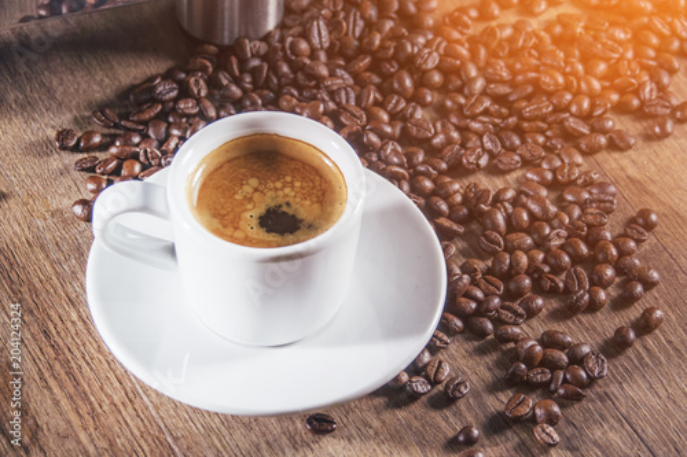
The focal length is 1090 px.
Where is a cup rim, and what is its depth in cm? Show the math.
Location: (261, 126)
Endpoints: (171, 170), (364, 177)
Size in the image = sqrt((364 - 171)**2 + (177 - 170)**2) = 193 px
True size ~ 6.3 cm
Distance = focal length * true size / size in the image = 1090 * 6.3 / 193 = 35.6 cm
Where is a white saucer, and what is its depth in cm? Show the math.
Location: (298, 365)
Endpoints: (111, 349), (444, 294)
Size in the image = sqrt((444 - 111)**2 + (349 - 294)**2) = 338 px
True size ~ 11.3 cm
Distance = focal length * true size / size in the image = 1090 * 11.3 / 338 = 36.4 cm
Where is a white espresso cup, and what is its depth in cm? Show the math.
Location: (231, 268)
Endpoints: (96, 199), (349, 273)
Size in the image = sqrt((349 - 96)**2 + (273 - 199)**2) = 264 px
True size ~ 8.3 cm
Distance = focal length * true size / size in the image = 1090 * 8.3 / 264 = 34.3 cm
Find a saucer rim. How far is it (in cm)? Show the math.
Location: (228, 409)
Endpoints: (107, 346), (443, 305)
Size in the image = sqrt((443 - 107)**2 + (346 - 305)**2) = 338 px
True size ~ 11.1 cm
Distance = focal length * true size / size in the image = 1090 * 11.1 / 338 = 35.8 cm
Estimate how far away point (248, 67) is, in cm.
49.0
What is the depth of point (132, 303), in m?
0.366
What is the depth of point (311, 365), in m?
0.362
